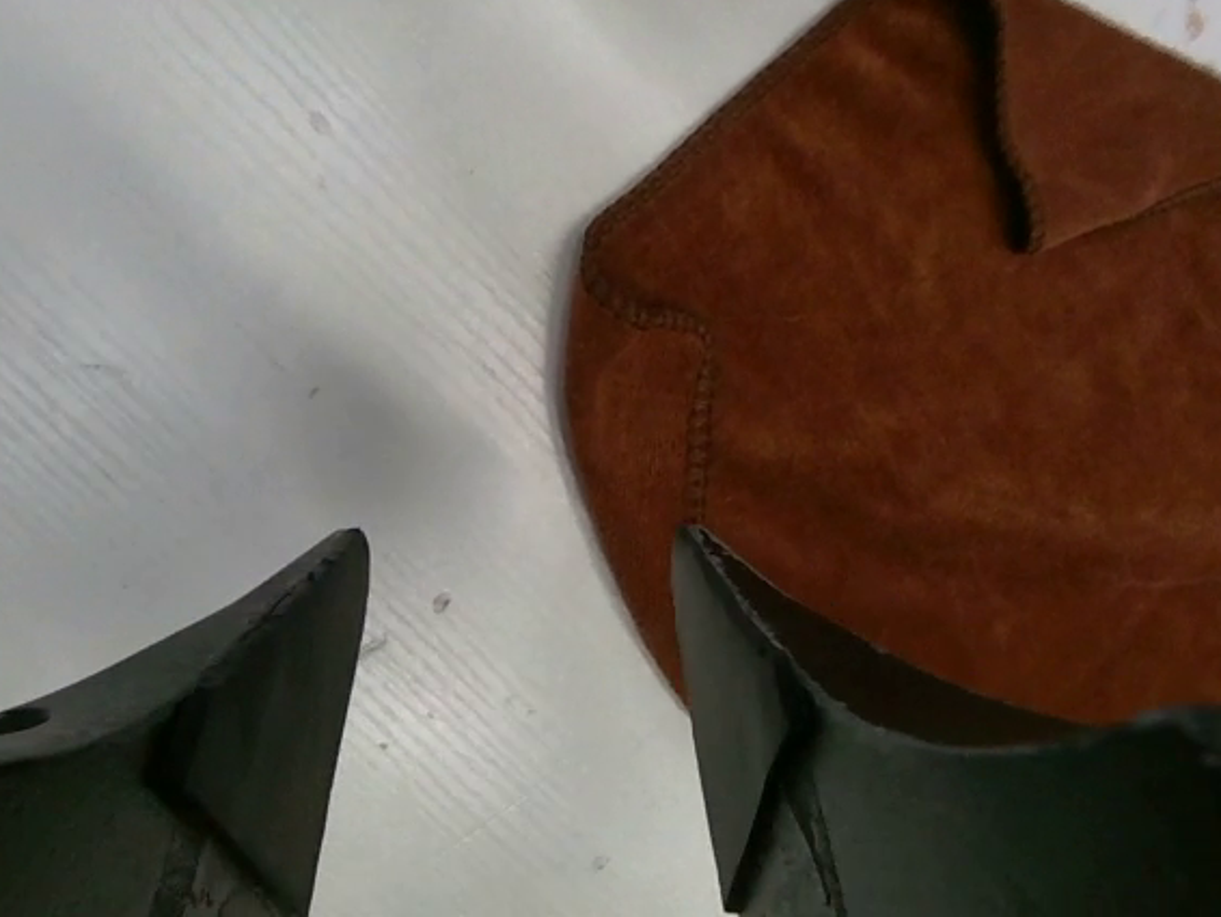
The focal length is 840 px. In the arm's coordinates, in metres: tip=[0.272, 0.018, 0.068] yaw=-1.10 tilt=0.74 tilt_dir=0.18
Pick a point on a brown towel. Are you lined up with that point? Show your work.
Brown towel: at (907, 333)
Where the gripper would land if lowered vertically: (465, 470)
Error right in the picture ~ 0.129 m
Error up in the picture ~ 0.034 m
Picture right, in the arm's axes = (cos(yaw), sin(yaw)) = (cos(-1.10), sin(-1.10)) = (0.454, -0.891)
Picture up, in the arm's axes = (-sin(yaw), cos(yaw)) = (0.891, 0.454)
Move = error right * picture right + error up * picture up = 0.129 * (0.454, -0.891) + 0.034 * (0.891, 0.454) = (0.089, -0.100) m
Goal = tip + move = (0.272, 0.018) + (0.089, -0.100) = (0.361, -0.082) m
Length of the move = sqrt(0.089**2 + (-0.100)**2) = 0.134 m
Lined up (within 0.02 m)? 0.134 >= 0.02, so no
